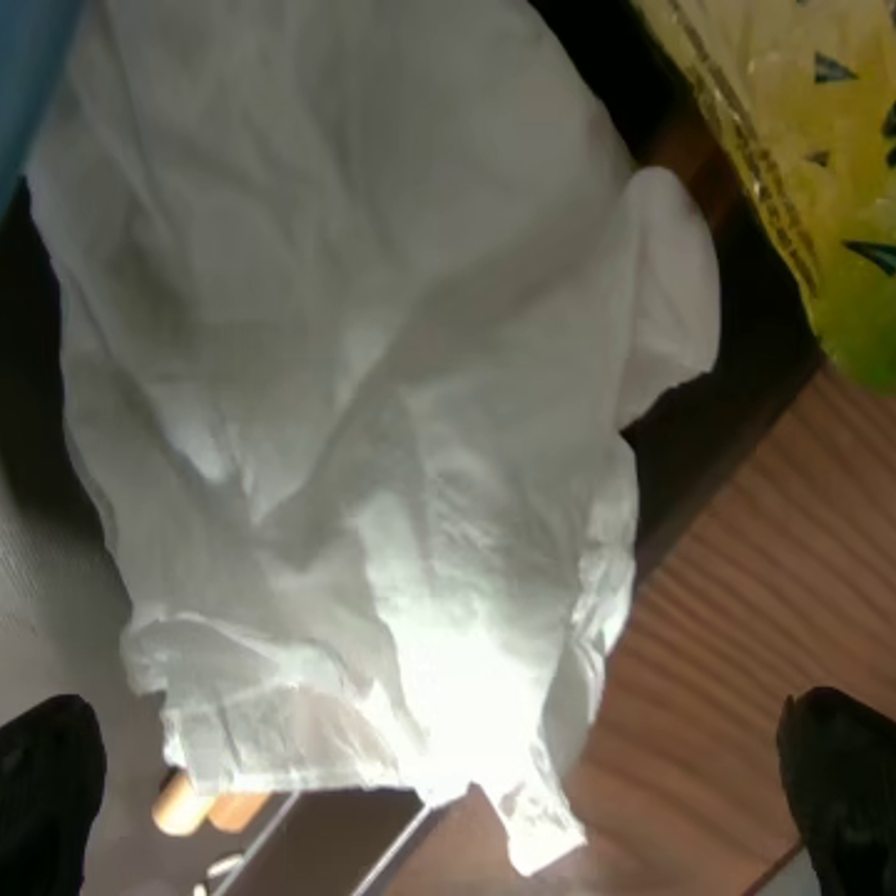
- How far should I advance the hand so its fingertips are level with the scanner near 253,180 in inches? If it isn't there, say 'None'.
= None
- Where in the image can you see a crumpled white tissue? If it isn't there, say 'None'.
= 364,449
